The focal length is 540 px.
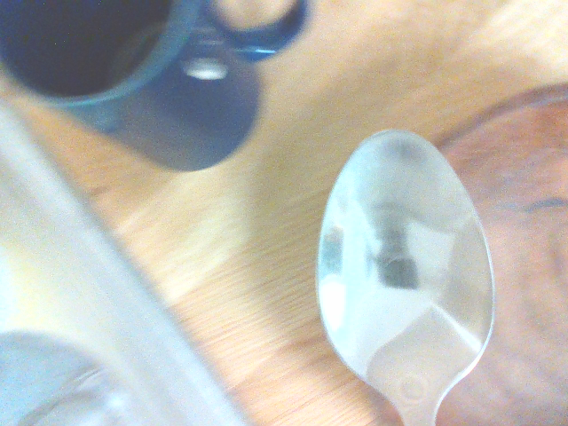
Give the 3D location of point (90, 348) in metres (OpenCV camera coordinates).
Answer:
(-0.094, 0.068, 0.261)

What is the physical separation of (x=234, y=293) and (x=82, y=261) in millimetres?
81

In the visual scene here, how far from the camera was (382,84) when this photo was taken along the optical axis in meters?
0.254

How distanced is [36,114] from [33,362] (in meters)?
0.130

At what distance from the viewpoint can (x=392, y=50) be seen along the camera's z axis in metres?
0.258

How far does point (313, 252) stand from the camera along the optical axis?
0.814 ft

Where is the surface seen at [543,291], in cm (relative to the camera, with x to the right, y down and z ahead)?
(10.6, 3.4, 22.2)

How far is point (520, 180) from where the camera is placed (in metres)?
0.226

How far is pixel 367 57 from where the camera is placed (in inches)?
10.22

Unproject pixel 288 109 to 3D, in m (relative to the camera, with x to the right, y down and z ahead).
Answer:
(0.002, -0.048, 0.262)

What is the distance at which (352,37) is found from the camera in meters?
0.263

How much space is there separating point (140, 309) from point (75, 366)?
42mm

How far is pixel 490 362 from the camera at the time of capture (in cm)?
22.1

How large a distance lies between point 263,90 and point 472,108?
9.9 centimetres

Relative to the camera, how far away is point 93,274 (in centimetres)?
26.8

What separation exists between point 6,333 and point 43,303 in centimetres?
2.4

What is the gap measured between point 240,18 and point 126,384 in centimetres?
19.0

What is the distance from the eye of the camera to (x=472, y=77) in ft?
0.808
